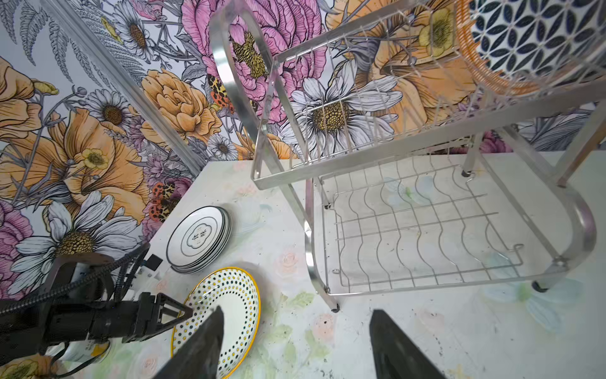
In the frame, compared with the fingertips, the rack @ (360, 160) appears higher.
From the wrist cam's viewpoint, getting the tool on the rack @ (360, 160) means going up.
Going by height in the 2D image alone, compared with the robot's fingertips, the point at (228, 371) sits lower.
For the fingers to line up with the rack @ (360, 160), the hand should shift 0.05 m right.
